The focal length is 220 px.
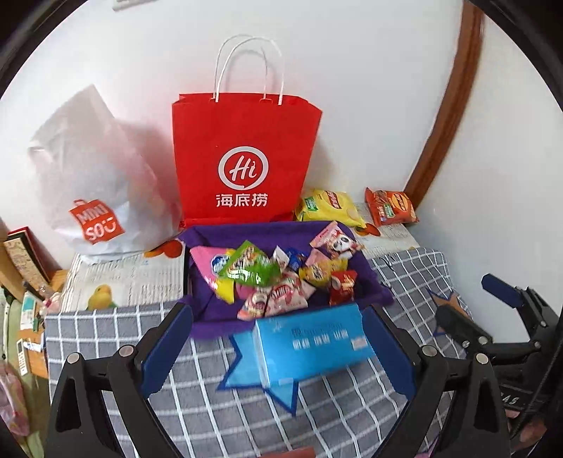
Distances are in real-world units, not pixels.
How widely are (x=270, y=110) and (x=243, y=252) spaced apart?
0.703ft

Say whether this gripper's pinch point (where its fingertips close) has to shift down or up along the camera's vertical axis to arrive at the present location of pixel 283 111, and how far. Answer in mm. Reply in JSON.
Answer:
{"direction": "up", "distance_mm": 233}

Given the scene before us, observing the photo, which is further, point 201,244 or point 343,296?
point 201,244

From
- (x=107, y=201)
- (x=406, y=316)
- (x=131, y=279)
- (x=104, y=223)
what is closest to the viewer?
(x=107, y=201)

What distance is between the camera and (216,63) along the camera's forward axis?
0.880ft

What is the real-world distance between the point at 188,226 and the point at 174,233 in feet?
0.13

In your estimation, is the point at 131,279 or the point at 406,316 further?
the point at 406,316

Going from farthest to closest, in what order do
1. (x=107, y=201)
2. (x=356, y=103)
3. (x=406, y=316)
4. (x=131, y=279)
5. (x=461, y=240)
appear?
1. (x=461, y=240)
2. (x=356, y=103)
3. (x=406, y=316)
4. (x=131, y=279)
5. (x=107, y=201)

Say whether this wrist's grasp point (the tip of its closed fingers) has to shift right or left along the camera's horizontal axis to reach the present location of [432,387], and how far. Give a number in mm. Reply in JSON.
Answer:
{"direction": "right", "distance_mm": 51}

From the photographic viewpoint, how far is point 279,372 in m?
0.22

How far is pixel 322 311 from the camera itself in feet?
0.94

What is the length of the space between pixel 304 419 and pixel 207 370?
150mm

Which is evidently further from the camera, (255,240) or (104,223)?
(255,240)

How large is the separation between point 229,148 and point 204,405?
1.228 feet

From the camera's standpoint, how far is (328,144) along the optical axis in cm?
46.4

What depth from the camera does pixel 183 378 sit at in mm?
236

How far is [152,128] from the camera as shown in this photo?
1.044 feet

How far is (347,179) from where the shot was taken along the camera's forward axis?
55.8cm

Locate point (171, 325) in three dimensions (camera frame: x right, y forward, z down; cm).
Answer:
(-4.7, 8.4, 3.6)

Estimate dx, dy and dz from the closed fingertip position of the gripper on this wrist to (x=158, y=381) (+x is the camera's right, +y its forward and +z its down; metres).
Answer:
(-0.048, -0.066, 0.020)

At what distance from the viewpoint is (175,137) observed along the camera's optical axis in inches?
10.60

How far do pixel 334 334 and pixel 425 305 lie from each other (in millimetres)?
276

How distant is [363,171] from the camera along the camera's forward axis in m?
0.55

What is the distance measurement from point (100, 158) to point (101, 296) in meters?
0.24

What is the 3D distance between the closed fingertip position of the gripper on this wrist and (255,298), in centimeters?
18.9

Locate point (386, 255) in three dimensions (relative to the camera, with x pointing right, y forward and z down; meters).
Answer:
(0.254, 0.459, 0.027)

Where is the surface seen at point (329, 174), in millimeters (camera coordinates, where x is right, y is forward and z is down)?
(135, 532, -181)
